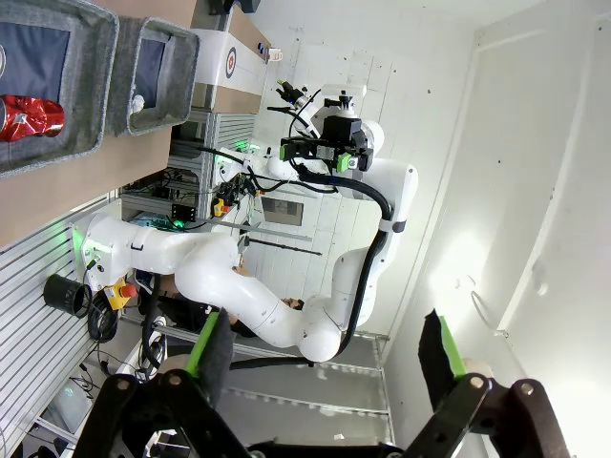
Query: is the surface at column 280, row 379 more distant from the lens than the surface at column 476, row 229
Result: Yes.
Query: farther from camera: the surface at column 188, row 22 than the surface at column 571, row 428?
Result: No.
Query: what's the real distance the surface at column 280, row 379 to the surface at column 414, row 132
Give it in centimeters.
Result: Approximately 298 cm.
Query: I want to know how far the surface at column 528, row 55 is from the camera. Give it in centimeters.
Result: Approximately 217 cm.
Query: How far is the surface at column 414, row 132 from where the picture was taken? Give it in centimeters.
Result: Approximately 353 cm.
Query: Please verify whether the lens is less than 740 cm from the surface at column 289, row 55.
Result: Yes.
Query: Taking depth into account, what's the distance between the surface at column 188, row 22 and the surface at column 528, row 55? Give it in centimeters.
Result: Approximately 269 cm.
Query: Could you work out the distance between the surface at column 476, row 229 and the surface at column 289, row 55? Give it in centimeters.
Result: Approximately 257 cm.
